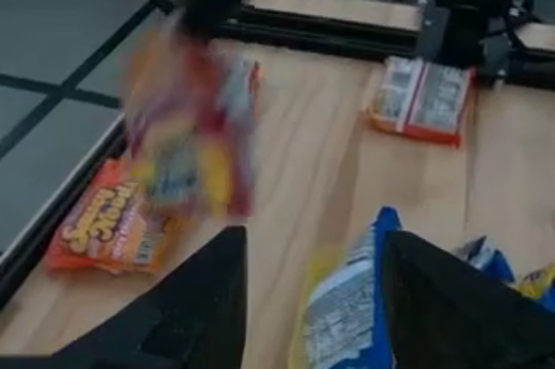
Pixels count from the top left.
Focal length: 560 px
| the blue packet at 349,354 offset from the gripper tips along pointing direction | 19.3 cm |
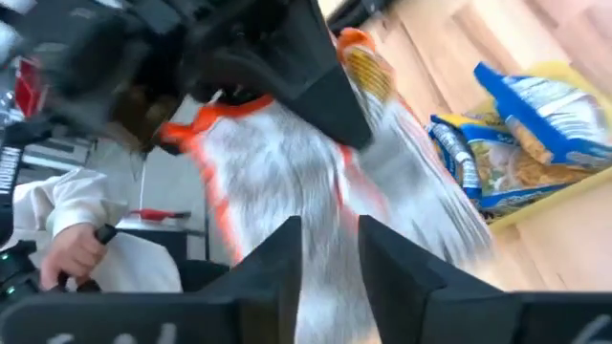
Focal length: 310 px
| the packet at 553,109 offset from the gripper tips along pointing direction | 16.5 cm |
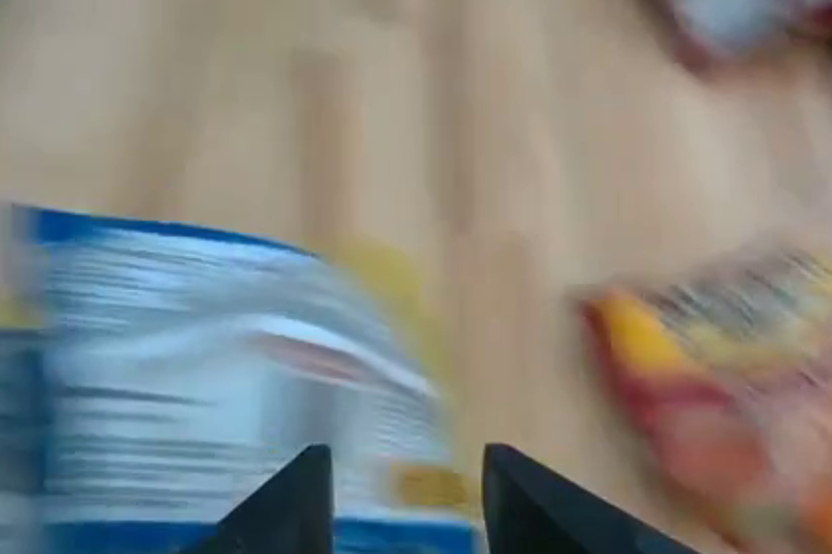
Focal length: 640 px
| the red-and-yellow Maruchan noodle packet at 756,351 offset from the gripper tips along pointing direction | 16.3 cm |
